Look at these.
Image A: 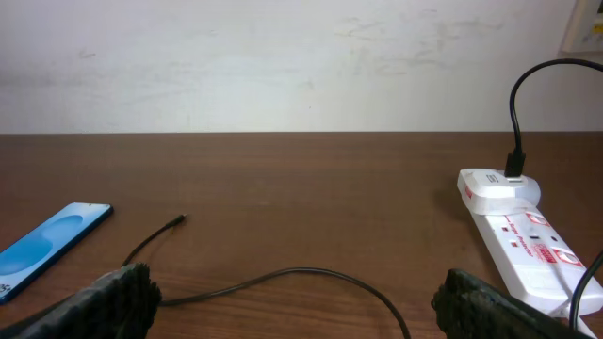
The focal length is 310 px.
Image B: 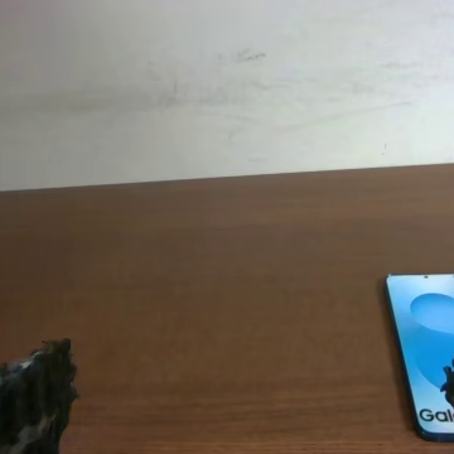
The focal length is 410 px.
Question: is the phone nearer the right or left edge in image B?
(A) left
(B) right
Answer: (B)

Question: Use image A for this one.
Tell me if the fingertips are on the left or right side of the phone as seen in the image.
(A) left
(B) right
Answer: (B)

